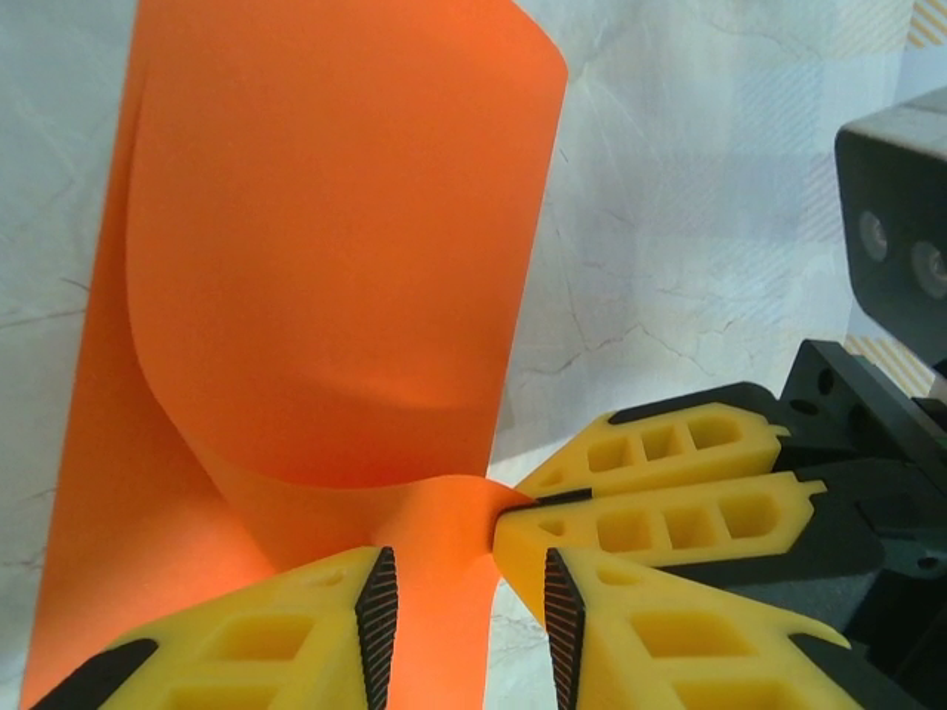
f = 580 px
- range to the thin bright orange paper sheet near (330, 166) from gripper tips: 8 centimetres
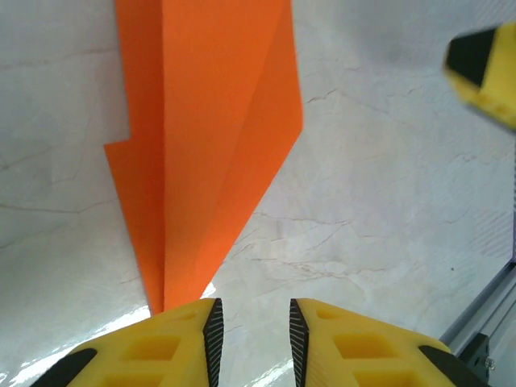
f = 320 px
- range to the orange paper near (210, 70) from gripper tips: 10 centimetres
